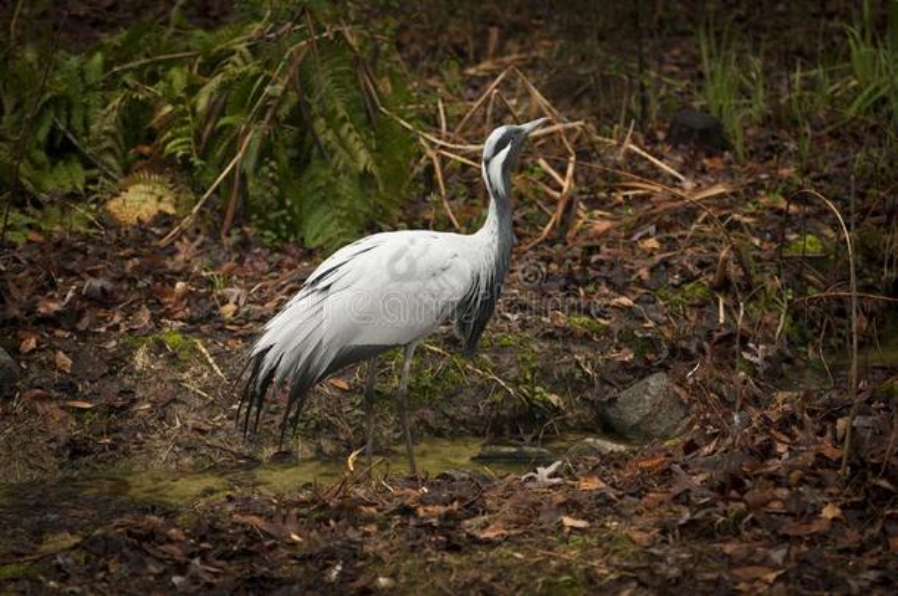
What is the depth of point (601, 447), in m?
12.30
